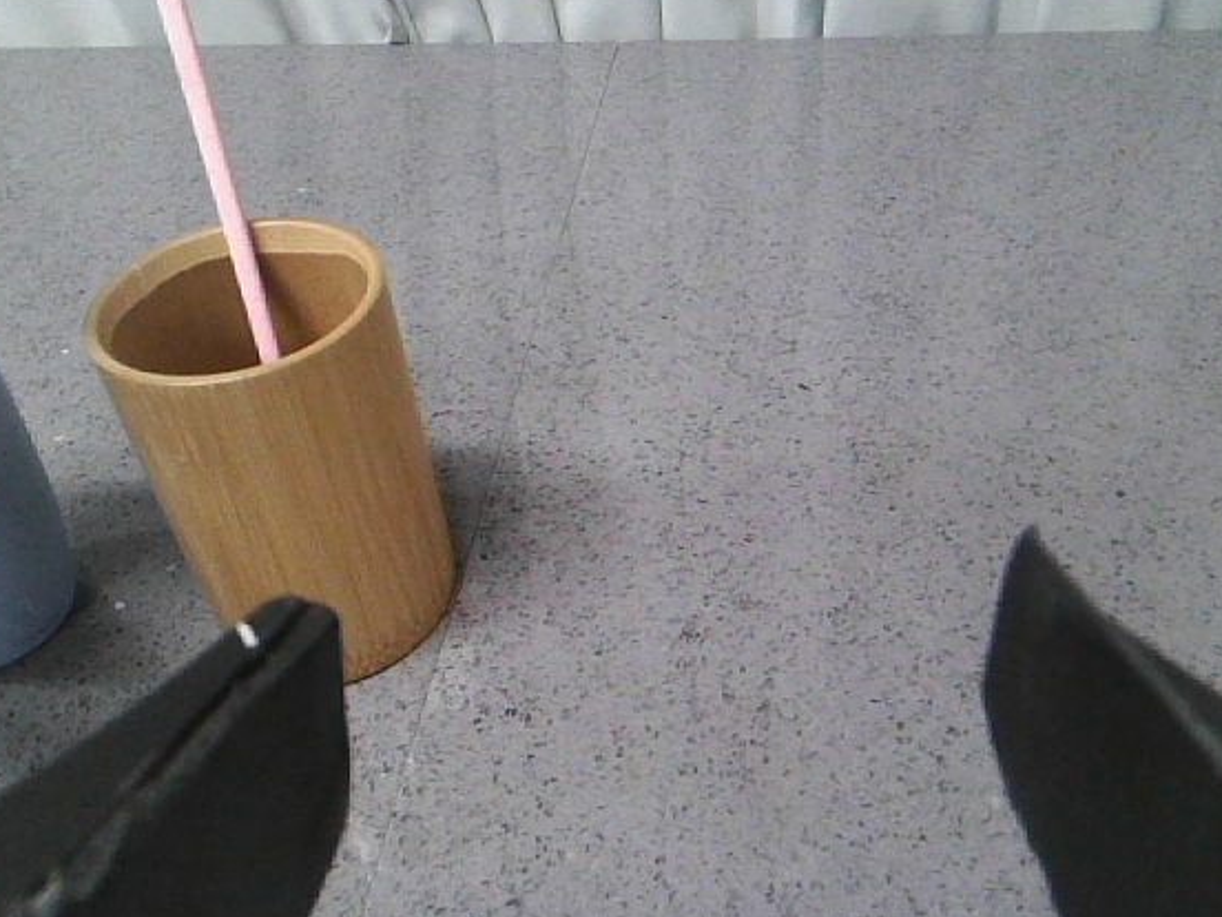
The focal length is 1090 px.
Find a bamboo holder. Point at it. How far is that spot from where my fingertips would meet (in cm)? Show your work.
Where the fingertips would meet: at (665, 668), depth ≈ 11.7 cm
Bamboo holder: at (286, 466), depth ≈ 30.0 cm
Ahead = object depth − fingertip depth = 30.0 − 11.7 = 18.3 cm
Right of the fingertips ≈ -9.9 cm
Down from the fingertips ≈ -0.5 cm
Total distance = √(ahead² + right² + down²) = √(18.3² + (-9.9)² + (-0.5)²) = 20.8 cm
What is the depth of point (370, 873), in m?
0.31
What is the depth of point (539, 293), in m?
0.53
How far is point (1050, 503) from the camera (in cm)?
40.0
